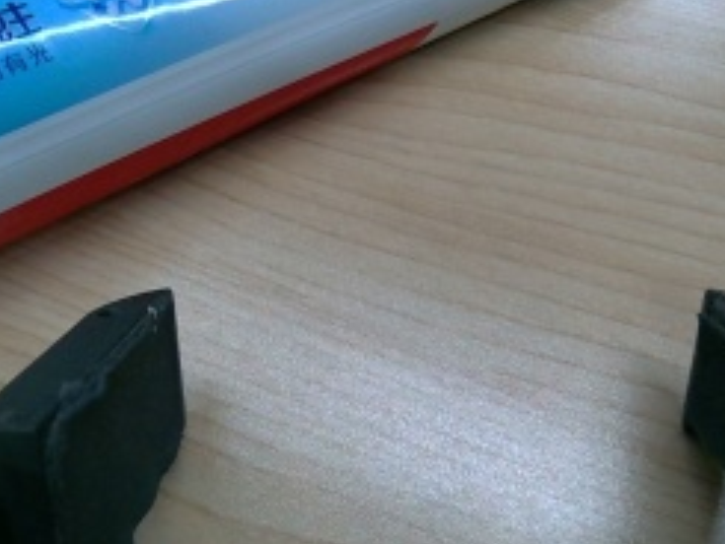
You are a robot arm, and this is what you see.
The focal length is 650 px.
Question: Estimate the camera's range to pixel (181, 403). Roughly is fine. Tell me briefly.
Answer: Around 4 inches.

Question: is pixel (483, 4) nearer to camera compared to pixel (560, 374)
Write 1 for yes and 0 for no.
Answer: 0

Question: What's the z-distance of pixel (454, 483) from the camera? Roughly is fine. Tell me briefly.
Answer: Looks like 4 inches.

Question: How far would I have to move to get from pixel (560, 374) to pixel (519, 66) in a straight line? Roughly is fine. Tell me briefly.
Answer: Around 3 inches.

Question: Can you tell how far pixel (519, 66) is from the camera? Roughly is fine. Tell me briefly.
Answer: Roughly 6 inches from the viewpoint.

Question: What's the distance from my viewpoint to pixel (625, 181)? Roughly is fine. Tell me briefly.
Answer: Roughly 5 inches from the viewpoint.

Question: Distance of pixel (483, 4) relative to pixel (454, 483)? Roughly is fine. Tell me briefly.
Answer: It comes to 4 inches.

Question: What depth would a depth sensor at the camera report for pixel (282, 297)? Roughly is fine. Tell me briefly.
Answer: Around 5 inches.

